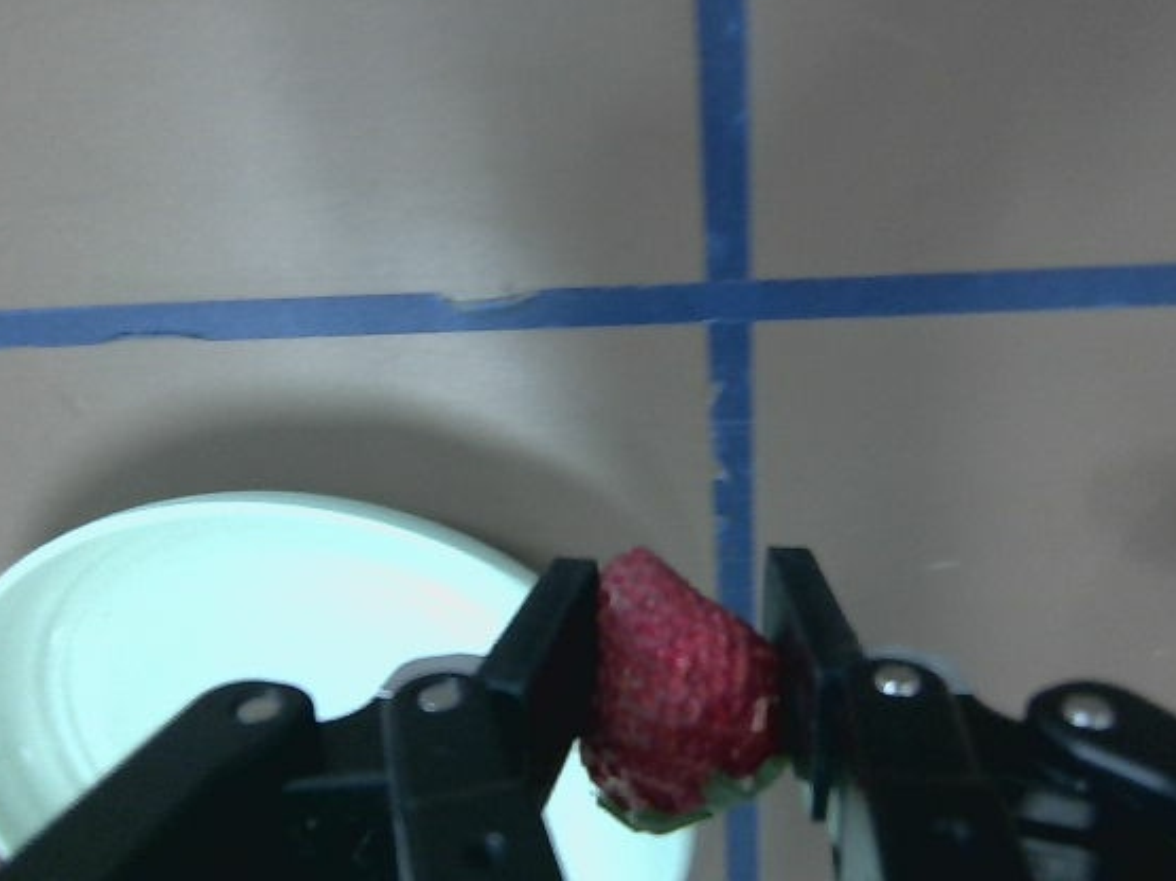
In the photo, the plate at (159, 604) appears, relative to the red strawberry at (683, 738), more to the left.
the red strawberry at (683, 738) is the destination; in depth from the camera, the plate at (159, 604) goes closer
